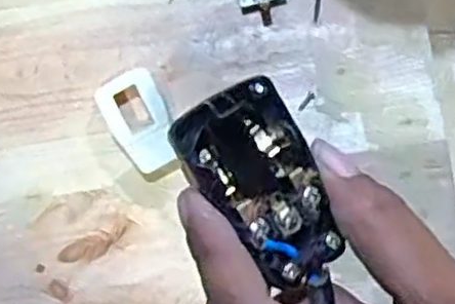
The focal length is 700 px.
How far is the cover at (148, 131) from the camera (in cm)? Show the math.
Endpoints: (116, 76), (164, 170)
True size: about 6.8 cm
Size in pixels = sqrt((164 - 116)^2 + (170 - 76)^2) = 106 px
Distance = focal length * true size / size in pixels = 700 * 6.8 / 106 = 44.9 cm
